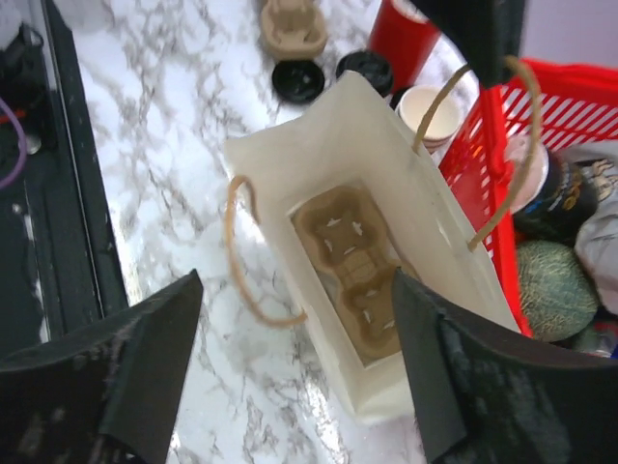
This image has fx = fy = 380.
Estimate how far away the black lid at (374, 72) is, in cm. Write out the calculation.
True span: about 8.2 cm
Opposite edges: (341, 59), (393, 80)
Span in pixels = sqrt((393 - 341)^2 + (80 - 59)^2) = 56 px
Distance from the camera = focal length * true span / span in pixels = 380 * 8.2 / 56 = 55.6 cm
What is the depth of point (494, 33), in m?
0.160
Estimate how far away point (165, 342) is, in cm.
11.3
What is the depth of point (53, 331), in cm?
47.2
